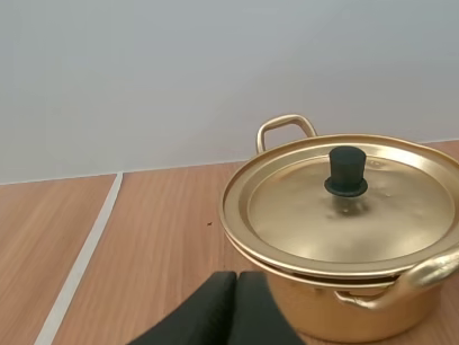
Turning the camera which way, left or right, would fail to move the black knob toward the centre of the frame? Left
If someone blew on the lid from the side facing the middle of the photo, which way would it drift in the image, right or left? Right
